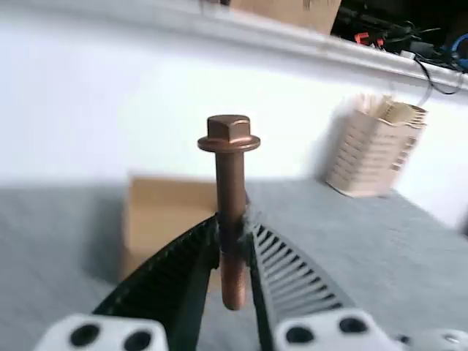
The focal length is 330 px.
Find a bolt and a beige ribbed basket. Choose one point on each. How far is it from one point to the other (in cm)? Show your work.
Bolt: pixel (230, 183), depth ≈ 12.1 cm
Beige ribbed basket: pixel (380, 150), depth ≈ 65.3 cm
Gap in the image plane ≈ 29.4 cm
Depth gap = 65.3 - 12.1 = 53.2 cm
Distance = sqrt(gap in the image plane^2 + depth gap^2) = sqrt(29.4^2 + 53.2^2) = 60.8 cm
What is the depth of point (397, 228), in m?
0.619
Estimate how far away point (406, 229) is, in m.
0.621
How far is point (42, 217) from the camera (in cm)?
39.6
